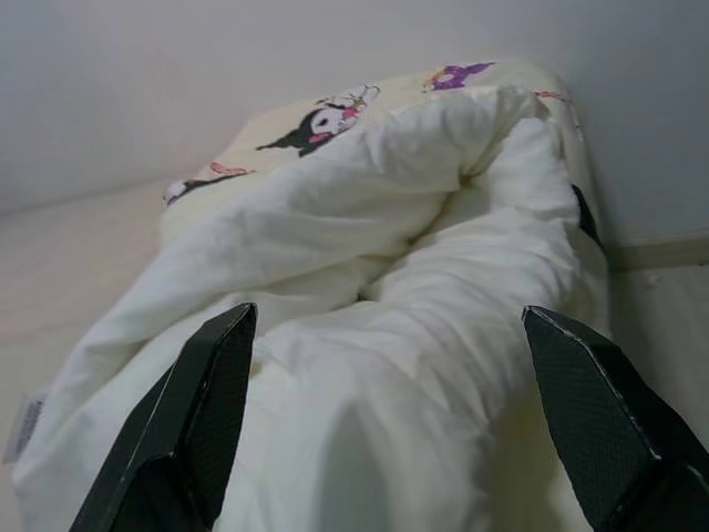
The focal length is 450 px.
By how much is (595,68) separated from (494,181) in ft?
2.17

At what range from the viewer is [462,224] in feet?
1.13

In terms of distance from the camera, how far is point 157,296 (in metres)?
0.26

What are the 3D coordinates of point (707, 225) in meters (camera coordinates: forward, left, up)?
(0.919, -0.726, 0.068)

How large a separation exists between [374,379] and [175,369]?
0.10 metres

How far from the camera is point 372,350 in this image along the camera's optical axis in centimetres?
19.5

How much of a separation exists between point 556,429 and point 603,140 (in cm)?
94.1

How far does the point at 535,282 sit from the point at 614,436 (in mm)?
198

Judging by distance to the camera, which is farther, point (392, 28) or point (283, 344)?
point (392, 28)

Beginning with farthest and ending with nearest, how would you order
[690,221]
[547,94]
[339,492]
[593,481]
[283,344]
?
[690,221], [547,94], [283,344], [339,492], [593,481]

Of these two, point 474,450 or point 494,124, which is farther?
point 494,124

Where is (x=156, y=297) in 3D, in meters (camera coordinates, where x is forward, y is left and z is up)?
(0.258, 0.113, -0.022)

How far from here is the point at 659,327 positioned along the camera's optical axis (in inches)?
33.87

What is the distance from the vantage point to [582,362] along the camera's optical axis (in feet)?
0.28

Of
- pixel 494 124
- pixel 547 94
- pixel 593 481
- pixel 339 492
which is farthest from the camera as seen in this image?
pixel 547 94

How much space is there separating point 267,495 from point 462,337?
0.10 meters

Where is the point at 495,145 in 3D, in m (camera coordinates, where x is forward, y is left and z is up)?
(0.353, -0.112, 0.089)

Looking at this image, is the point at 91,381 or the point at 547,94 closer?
the point at 91,381

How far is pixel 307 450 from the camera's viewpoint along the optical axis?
0.15 metres

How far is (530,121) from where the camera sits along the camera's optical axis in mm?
349

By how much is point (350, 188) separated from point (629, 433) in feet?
0.82

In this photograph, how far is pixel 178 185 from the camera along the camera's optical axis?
2.289ft

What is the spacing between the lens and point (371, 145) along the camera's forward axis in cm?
31.4
